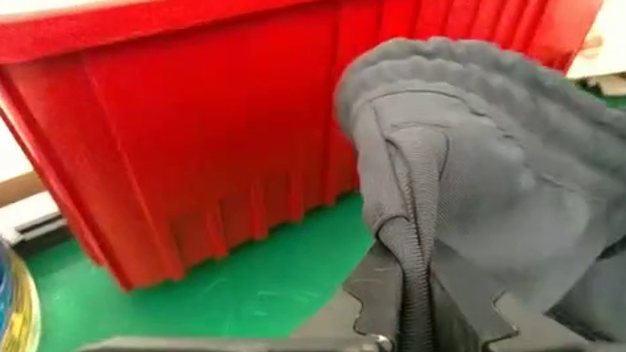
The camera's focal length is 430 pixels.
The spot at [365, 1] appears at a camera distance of 0.24 m.
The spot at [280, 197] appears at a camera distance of 0.33 m.
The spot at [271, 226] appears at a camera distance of 0.35 m.
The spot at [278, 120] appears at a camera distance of 0.27 m.
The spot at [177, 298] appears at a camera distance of 0.32 m.
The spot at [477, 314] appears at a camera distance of 0.06 m.
